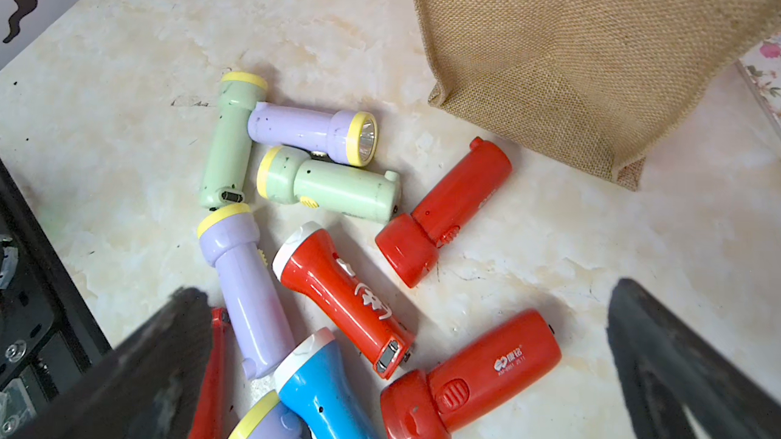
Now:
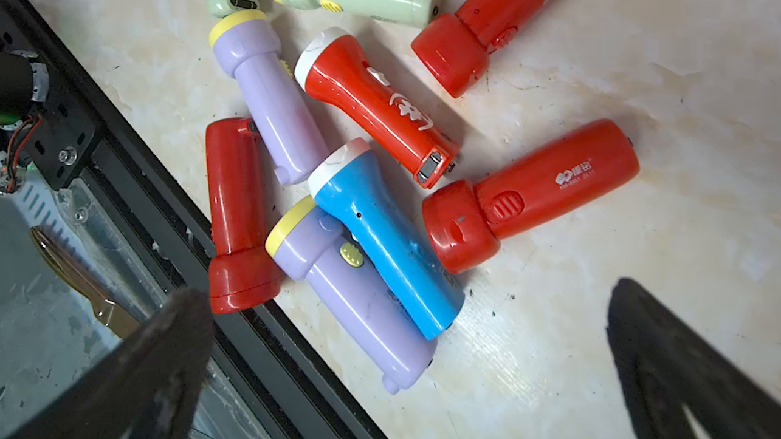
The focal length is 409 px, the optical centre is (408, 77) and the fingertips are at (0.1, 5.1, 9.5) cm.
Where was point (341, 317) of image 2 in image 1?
out of view
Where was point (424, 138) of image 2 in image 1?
[383, 327]
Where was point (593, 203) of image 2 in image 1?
[529, 391]
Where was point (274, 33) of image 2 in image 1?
[255, 224]
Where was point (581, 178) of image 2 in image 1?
[515, 364]
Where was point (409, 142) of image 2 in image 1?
[370, 331]
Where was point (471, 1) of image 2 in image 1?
[424, 204]
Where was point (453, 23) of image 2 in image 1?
[409, 222]
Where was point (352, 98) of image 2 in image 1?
[322, 287]
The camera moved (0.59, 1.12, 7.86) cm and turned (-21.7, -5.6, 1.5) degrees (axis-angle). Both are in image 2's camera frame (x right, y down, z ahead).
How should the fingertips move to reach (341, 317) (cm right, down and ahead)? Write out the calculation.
In image 1: out of view, so can't triangulate
Depth by eye ≈ 25.3 cm
Right of the camera ≈ -4.1 cm
Down from the camera ≈ 13.9 cm
From the fingertips = (right, down, depth) - fingertips = (-4.1, 13.9, 25.3) - (0.1, 5.1, 9.5) = (-4.2, 8.8, 15.8) cm
If I closed now, would that point be between the fingertips? no
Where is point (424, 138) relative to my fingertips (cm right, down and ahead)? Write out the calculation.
In image 1: (383, 327)
Lens distortion: small
Corrected for the turn = (383, 327) rotated by (21.7, 5.6, -1.5) degrees = (428, 147)
Shift in y = 147 - 138 = 9 px, too small to triangulate
Depth by eye ≈ 25.1 cm
Right of the camera ≈ 1.0 cm
Down from the camera ≈ 3.5 cm
From the fingertips = (right, down, depth) - fingertips = (1.0, 3.5, 25.1) - (0.1, 5.1, 9.5) = (0.9, -1.6, 15.6) cm
If I closed now, would that point be between the fingertips? no
